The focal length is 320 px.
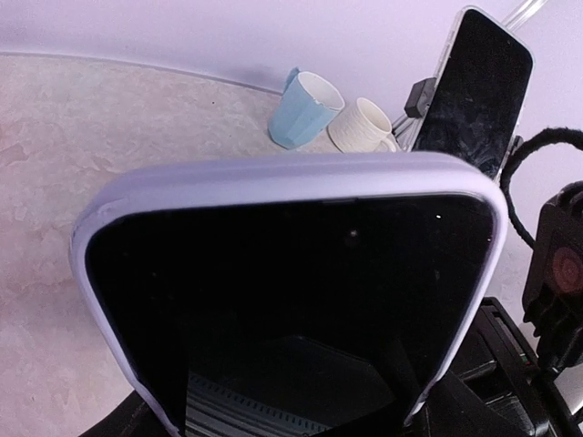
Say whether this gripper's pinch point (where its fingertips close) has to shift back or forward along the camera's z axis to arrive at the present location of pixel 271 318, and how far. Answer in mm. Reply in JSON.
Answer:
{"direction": "back", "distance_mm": 40}

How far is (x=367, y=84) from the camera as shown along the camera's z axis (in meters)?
0.674

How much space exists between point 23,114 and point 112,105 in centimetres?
12.5

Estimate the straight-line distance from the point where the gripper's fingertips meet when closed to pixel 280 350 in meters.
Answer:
0.043

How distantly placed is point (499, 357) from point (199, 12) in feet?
1.769

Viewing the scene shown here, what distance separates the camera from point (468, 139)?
18.9cm

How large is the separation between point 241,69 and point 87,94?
0.944 feet

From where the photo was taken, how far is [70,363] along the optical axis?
0.691 feet

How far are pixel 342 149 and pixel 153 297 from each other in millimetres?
576

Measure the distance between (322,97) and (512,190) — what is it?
1.582ft

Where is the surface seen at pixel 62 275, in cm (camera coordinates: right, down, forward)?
(-21.4, 5.2, 24.3)

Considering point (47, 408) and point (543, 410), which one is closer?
point (543, 410)

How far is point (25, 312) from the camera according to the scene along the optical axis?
0.678 feet

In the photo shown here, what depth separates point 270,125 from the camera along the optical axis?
0.500m

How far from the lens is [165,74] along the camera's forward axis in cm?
44.9

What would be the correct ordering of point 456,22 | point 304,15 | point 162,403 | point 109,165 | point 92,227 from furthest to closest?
point 304,15 > point 109,165 > point 456,22 > point 162,403 > point 92,227

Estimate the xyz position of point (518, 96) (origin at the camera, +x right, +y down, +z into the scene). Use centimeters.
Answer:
(16.5, -8.9, 18.2)

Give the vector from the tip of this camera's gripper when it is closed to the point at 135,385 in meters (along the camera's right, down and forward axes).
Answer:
(-0.034, -0.016, -0.038)

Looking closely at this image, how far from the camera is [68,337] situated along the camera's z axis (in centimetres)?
22.1

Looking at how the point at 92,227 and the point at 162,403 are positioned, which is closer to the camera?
the point at 92,227

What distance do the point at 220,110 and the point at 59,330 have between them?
1.249ft

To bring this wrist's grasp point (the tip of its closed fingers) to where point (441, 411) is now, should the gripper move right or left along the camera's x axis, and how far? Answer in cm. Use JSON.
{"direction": "right", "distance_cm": 3.5}

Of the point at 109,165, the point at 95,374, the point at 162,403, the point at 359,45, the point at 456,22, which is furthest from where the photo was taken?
the point at 359,45

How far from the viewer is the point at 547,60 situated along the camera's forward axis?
0.503m

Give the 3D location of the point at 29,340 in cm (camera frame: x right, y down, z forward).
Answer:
(-22.6, 10.4, 19.8)

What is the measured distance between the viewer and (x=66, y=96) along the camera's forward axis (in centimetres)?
33.0

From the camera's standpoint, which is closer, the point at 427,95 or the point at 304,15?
the point at 427,95
